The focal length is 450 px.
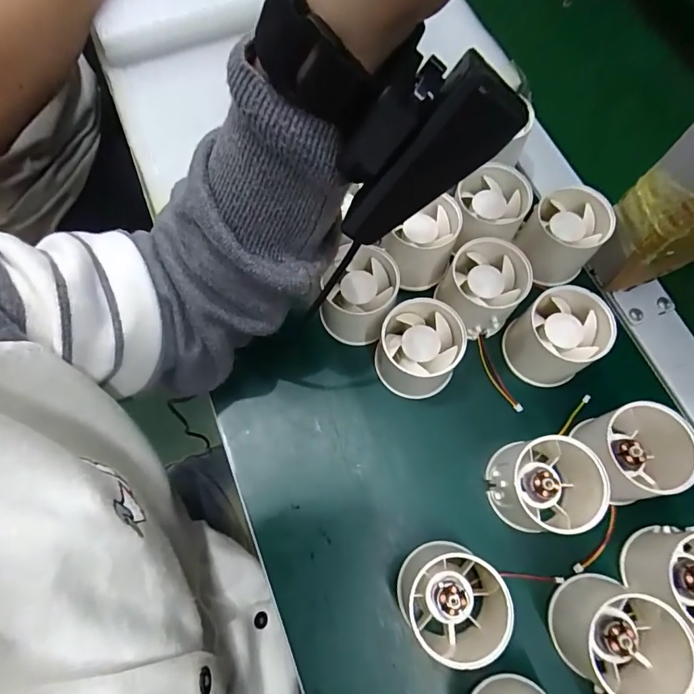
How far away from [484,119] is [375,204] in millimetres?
45

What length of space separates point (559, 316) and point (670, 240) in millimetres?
76

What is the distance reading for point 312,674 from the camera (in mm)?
262

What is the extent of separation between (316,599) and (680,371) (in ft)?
0.968

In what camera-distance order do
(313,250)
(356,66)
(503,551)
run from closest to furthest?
1. (356,66)
2. (313,250)
3. (503,551)

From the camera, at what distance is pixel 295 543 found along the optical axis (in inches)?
11.28

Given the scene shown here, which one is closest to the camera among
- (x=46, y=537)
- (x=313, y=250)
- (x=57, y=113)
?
(x=46, y=537)

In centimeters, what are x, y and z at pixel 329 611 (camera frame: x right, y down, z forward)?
(-1.0, 16.0, 27.5)

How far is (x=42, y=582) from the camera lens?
0.175 meters

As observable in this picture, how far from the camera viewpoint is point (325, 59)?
0.144 meters

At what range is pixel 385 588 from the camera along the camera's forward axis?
0.912 ft

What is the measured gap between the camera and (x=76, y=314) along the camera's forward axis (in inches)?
8.42

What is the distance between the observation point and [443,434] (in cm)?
31.0

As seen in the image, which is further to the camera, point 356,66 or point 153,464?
point 153,464

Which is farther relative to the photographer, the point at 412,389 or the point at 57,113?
the point at 57,113

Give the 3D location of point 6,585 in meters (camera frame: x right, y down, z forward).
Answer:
(-0.125, 0.087, 0.166)

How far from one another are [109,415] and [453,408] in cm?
21.3

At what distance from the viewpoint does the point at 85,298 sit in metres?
0.218

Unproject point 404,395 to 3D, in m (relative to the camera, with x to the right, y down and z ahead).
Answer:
(0.040, 0.033, 0.314)

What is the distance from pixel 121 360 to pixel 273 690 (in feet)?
1.009

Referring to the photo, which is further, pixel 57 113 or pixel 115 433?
pixel 57 113

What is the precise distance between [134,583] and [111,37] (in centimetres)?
45.0

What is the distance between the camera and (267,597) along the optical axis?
39.5 centimetres
